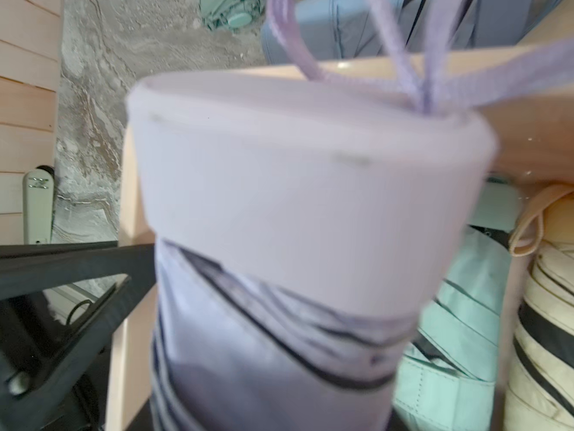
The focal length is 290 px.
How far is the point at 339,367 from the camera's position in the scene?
0.062 metres

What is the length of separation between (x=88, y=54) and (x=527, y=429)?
556 millimetres

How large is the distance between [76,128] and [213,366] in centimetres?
47.9

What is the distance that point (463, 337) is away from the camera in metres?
0.179

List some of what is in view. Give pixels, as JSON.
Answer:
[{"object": "lilac umbrella", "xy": [298, 220]}]

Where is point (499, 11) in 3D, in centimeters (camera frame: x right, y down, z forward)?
(11.9, -10.7, 16.4)

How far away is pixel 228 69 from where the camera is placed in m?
0.285

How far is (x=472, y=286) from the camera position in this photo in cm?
17.7

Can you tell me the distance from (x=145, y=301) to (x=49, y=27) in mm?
545

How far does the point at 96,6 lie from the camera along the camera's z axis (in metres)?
0.371

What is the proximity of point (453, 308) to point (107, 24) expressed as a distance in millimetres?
482

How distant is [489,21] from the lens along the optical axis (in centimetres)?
16.8

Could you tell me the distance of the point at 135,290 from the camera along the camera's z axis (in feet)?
0.455

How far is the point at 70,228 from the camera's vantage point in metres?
0.423

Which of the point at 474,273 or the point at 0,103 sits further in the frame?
the point at 0,103

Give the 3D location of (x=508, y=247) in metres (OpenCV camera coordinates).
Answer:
(0.123, 0.016, 0.173)

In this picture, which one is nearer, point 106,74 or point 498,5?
point 498,5

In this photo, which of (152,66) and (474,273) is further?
(152,66)
